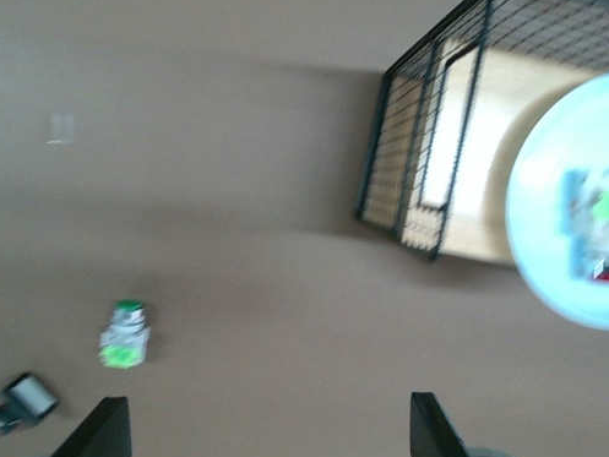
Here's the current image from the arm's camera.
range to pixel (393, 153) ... 468 mm
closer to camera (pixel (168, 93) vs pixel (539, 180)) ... pixel (539, 180)
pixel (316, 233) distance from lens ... 507 mm
